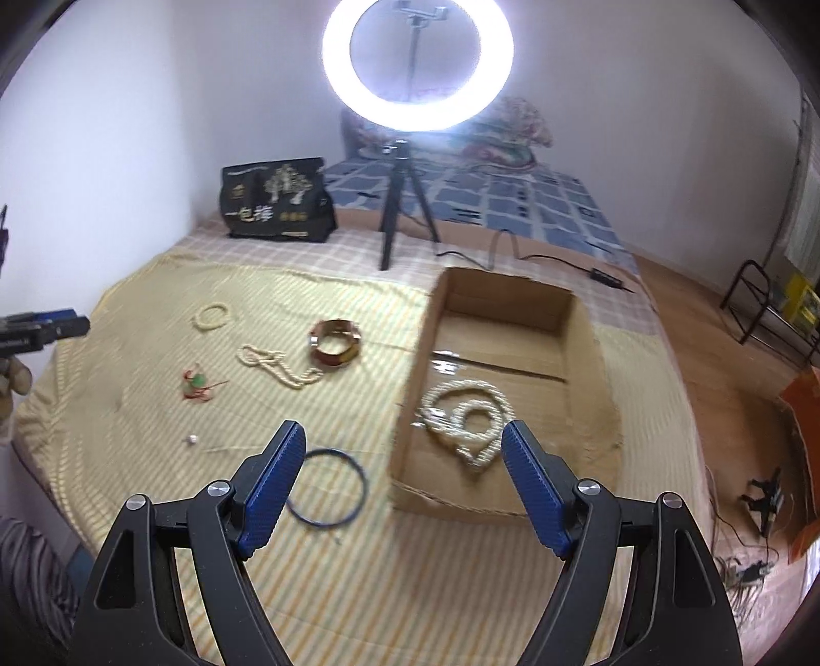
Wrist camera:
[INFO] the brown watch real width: 57 mm.
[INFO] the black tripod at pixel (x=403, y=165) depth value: 424 mm.
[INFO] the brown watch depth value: 360 mm.
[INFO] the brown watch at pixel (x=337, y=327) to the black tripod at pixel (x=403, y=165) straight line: 268 mm.
